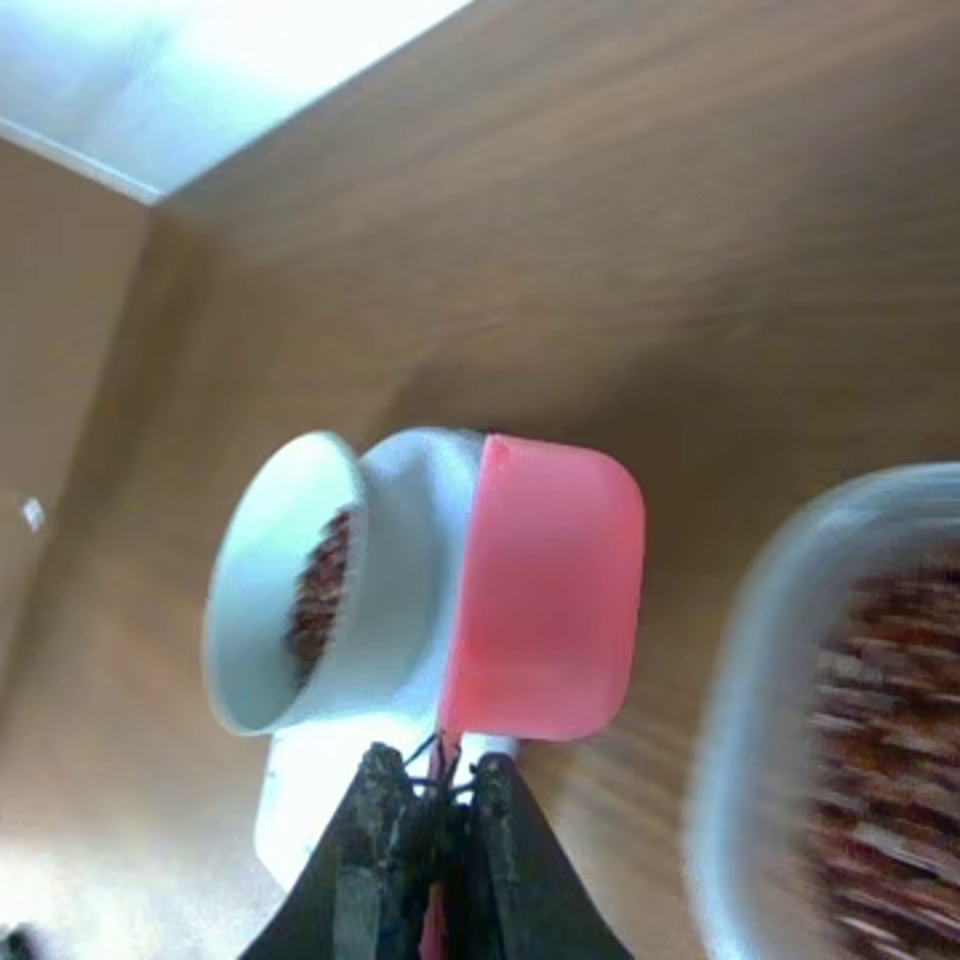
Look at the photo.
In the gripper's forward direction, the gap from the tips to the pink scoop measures 0.7 inches.
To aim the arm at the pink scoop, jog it 0.5 inches to the right and 0.6 inches up.
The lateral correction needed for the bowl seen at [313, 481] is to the left.
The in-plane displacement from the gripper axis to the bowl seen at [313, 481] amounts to 2.5 inches to the left and 3.4 inches down.
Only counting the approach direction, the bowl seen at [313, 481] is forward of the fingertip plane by 10.8 inches.
